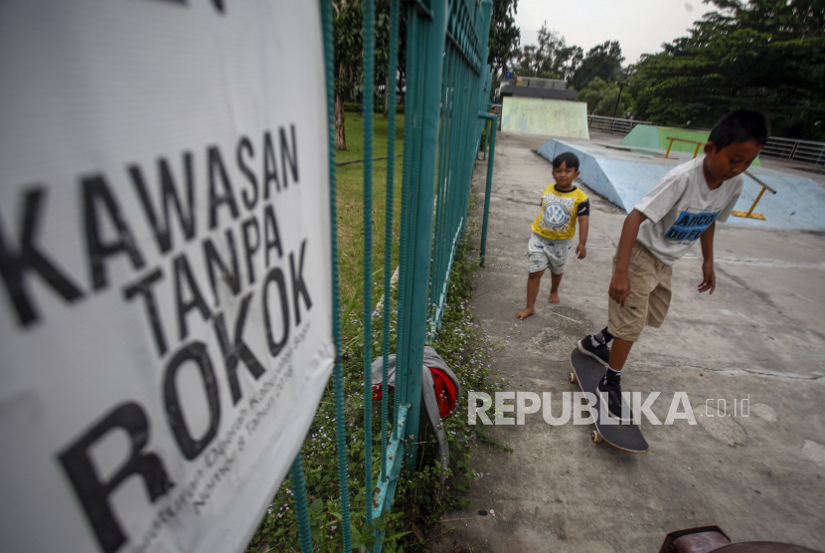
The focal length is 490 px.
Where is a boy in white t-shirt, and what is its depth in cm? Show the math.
Position in the image: (671, 241)
Opposite edges: (596, 396), (748, 109)
Span in pixels = sqrt((748 - 596)^2 + (396 - 109)^2) = 325 px
Real span: about 127.7 cm
Distance = focal length * real span / span in pixels = 490 * 127.7 / 325 = 192.5 cm
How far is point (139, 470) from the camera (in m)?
0.620
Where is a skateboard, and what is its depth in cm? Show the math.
Position in the image: (601, 430)
Opposite edges: (573, 350), (631, 453)
Span in pixels = sqrt((631 - 573)^2 + (453 - 350)^2) = 118 px
Real span: about 47.5 cm
Distance = focal length * real span / span in pixels = 490 * 47.5 / 118 = 197.2 cm
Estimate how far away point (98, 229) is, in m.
0.571
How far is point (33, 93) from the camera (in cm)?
53.1
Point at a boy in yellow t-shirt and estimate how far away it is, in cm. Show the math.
Position in the image: (556, 230)
Opposite edges: (526, 317), (574, 154)
Span in pixels = sqrt((574 - 526)^2 + (317 - 154)^2) = 170 px
Real span: about 92.5 cm
Distance = focal length * real span / span in pixels = 490 * 92.5 / 170 = 266.6 cm
